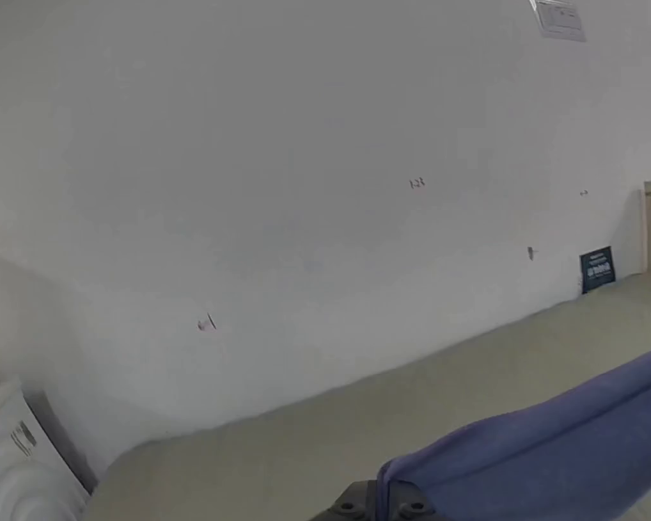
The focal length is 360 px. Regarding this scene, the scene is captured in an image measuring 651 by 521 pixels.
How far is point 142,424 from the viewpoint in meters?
0.945

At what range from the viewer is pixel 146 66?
0.826 meters

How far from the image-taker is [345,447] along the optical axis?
66.2cm

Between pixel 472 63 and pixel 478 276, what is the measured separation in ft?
2.126

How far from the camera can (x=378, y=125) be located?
922 millimetres

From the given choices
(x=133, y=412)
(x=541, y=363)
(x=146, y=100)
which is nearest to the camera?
(x=541, y=363)

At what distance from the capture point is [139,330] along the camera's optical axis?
0.915m

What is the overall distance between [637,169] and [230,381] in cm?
163.4

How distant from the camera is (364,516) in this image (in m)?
0.078

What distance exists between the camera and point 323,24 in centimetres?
86.8

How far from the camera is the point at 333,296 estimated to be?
96.6cm

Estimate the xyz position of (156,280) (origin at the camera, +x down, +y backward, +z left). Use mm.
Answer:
(37, -905, 448)

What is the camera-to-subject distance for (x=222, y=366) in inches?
37.59

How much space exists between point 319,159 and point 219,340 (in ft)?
1.762

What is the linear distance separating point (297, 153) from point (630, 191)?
121.8cm

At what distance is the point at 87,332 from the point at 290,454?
678 millimetres

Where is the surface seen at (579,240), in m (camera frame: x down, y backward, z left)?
(-0.107, -1.044, -0.856)

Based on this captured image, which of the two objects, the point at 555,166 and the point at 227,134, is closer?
the point at 227,134

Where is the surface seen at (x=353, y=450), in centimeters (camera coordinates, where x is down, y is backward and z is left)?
(37.2, -64.5, -4.8)

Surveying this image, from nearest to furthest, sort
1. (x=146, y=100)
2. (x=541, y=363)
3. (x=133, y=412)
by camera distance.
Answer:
1. (x=541, y=363)
2. (x=146, y=100)
3. (x=133, y=412)

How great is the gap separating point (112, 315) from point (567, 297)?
1.438 metres

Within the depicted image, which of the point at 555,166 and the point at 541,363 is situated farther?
the point at 555,166
